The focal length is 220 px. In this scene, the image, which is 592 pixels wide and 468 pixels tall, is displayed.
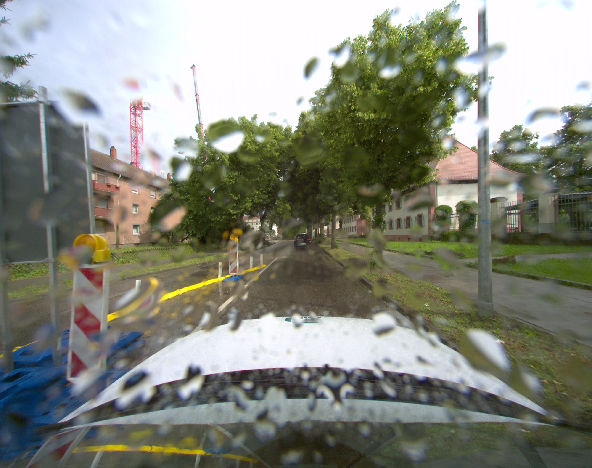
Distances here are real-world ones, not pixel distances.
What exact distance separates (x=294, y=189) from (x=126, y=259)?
3319 centimetres

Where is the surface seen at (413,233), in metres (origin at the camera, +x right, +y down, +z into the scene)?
(15.48, 0.10, 30.12)

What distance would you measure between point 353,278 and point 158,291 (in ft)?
19.9

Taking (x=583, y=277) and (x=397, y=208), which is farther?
(x=397, y=208)

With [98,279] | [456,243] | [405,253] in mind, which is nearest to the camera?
[98,279]

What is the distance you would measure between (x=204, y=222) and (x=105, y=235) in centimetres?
1039

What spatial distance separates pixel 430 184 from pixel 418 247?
14435 millimetres

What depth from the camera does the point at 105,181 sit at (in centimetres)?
2531

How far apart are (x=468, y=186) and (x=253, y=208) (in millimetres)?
24648

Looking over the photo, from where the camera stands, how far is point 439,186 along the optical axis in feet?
84.7

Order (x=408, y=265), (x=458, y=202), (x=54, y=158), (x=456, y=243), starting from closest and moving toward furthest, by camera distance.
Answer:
(x=54, y=158), (x=408, y=265), (x=456, y=243), (x=458, y=202)

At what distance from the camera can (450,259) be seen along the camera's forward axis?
9794mm

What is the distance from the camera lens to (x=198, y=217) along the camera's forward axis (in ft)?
94.9

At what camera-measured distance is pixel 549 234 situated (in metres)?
13.5

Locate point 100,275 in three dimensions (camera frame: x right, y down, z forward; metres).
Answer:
(-1.96, 0.41, 2.17)

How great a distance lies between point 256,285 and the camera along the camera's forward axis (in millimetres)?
7529

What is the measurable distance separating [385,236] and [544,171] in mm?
21621

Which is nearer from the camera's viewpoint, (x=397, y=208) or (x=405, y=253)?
(x=405, y=253)

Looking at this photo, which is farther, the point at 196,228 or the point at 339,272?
the point at 196,228

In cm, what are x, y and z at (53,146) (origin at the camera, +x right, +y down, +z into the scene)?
(-256, -88, 230)

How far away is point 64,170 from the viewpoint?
2.33 metres

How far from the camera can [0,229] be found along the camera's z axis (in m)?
9.35

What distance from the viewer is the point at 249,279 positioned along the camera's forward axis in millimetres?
7657
